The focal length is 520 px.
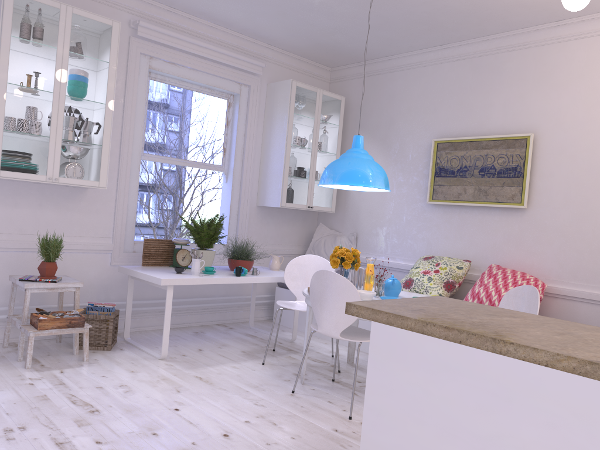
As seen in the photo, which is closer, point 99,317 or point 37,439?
point 37,439

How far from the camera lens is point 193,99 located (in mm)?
5143

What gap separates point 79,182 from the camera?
12.9 ft

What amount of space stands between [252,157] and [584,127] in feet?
10.1

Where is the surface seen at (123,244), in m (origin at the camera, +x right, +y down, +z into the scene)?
(-1.57, 0.17, 4.61)

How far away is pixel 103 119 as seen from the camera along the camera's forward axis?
13.2 feet

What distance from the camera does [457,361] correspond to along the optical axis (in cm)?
164

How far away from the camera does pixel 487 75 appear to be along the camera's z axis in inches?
187

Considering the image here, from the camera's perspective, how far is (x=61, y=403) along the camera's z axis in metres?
2.89

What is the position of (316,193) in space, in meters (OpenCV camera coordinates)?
(0.18, -0.34, 5.64)

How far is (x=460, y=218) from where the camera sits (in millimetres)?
4854

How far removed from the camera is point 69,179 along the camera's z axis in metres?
3.87

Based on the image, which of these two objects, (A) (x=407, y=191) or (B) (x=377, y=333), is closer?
(B) (x=377, y=333)

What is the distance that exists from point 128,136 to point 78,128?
0.69m

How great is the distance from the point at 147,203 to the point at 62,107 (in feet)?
15.1

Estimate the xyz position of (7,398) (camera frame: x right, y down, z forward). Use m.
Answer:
(-1.63, 0.97, 2.90)

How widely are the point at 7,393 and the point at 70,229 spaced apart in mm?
1624

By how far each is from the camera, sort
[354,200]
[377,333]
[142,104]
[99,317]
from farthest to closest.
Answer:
[354,200], [142,104], [99,317], [377,333]

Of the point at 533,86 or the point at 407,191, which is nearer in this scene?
the point at 533,86

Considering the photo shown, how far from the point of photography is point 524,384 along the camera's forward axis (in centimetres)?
148

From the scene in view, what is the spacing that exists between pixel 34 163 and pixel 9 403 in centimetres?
168

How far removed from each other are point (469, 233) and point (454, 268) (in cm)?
41

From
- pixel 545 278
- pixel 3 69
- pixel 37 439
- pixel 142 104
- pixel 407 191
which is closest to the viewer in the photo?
pixel 37 439
